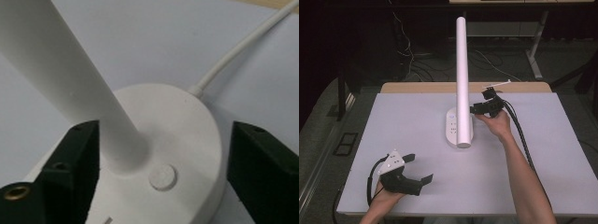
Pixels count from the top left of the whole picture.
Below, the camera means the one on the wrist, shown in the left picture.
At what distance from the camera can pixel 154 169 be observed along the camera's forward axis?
148 mm

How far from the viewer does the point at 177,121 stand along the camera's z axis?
16.3cm

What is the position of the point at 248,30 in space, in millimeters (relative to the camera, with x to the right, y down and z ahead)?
(75, -61, 221)

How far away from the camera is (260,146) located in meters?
0.084

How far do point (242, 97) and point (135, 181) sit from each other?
0.093 m

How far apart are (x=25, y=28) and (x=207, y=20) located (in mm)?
188

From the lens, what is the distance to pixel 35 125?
23.7 cm

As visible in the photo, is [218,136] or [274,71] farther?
[274,71]

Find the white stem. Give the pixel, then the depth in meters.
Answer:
(75, 67), 0.096 meters

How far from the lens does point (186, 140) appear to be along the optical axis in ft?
0.507

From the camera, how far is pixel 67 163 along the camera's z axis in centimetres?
7.1

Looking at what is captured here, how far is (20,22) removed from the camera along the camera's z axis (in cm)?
7.7

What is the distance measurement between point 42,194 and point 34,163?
6.51 inches

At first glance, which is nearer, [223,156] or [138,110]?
[223,156]

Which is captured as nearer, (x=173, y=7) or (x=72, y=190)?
(x=72, y=190)

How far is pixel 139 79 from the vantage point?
229 mm

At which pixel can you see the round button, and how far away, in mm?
(163,177), 144 mm

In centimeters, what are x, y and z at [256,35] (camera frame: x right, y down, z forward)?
(7.6, -5.4, 20.9)

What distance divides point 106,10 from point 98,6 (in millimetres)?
17
